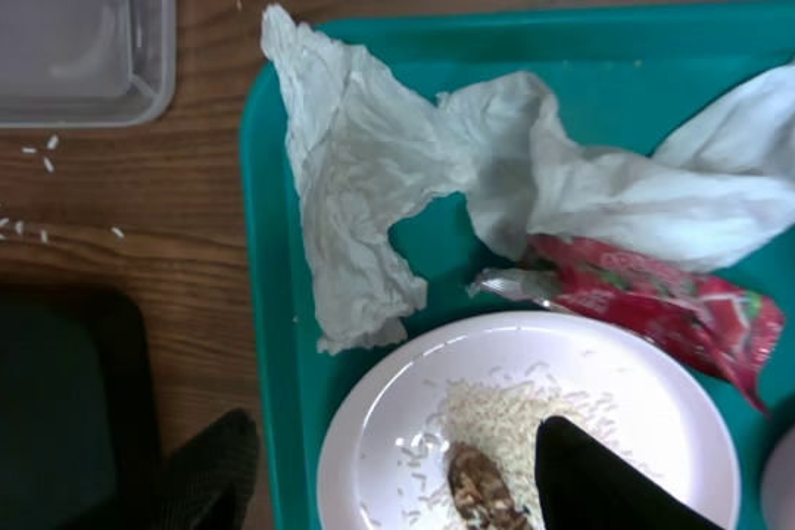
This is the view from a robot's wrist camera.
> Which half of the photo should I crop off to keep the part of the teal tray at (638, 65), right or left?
left
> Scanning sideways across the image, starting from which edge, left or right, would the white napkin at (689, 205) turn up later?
left
